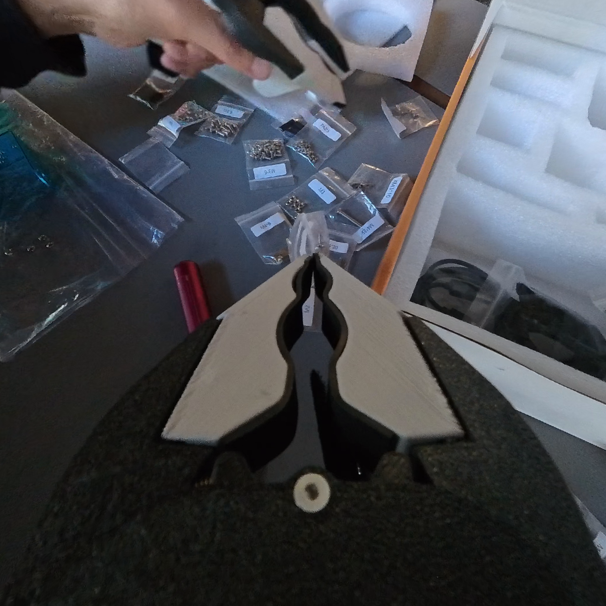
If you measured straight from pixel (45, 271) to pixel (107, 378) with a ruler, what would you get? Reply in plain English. Close to 11.2 centimeters.
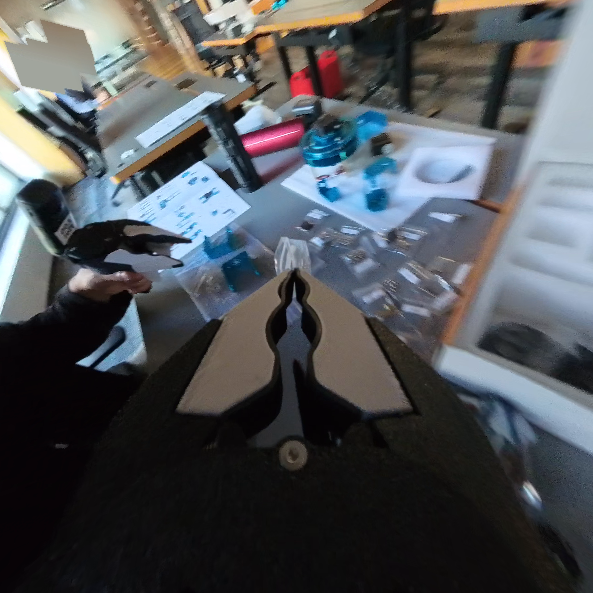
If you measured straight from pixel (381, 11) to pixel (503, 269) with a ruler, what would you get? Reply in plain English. Close to 174.1 centimeters.
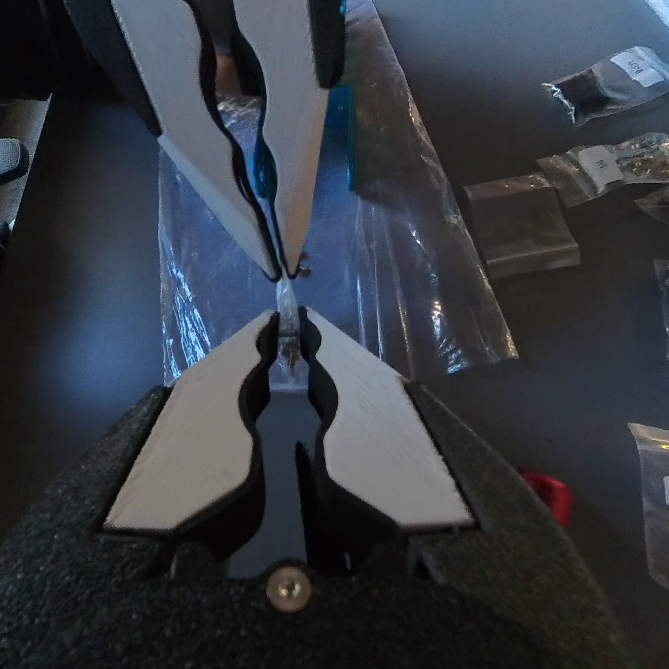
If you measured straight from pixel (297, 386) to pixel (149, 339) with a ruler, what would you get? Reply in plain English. Close to 9.3 centimeters.
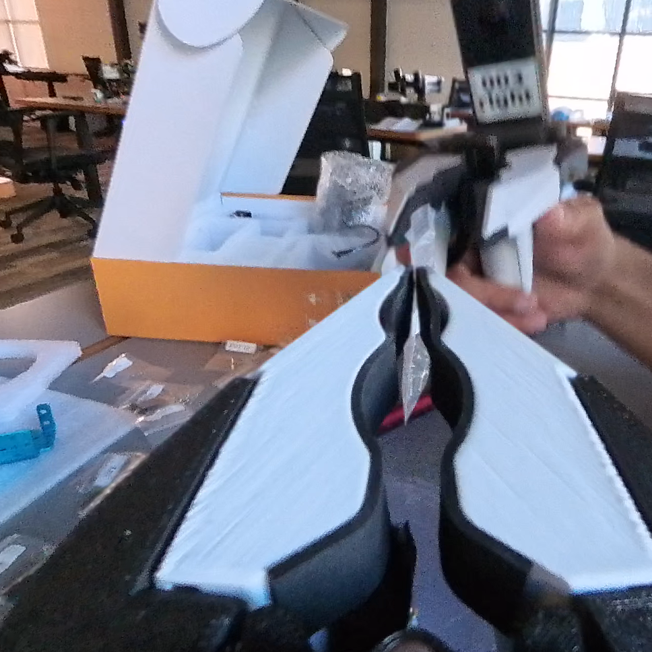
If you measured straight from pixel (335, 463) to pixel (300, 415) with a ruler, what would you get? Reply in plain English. Close to 1.2 centimeters.
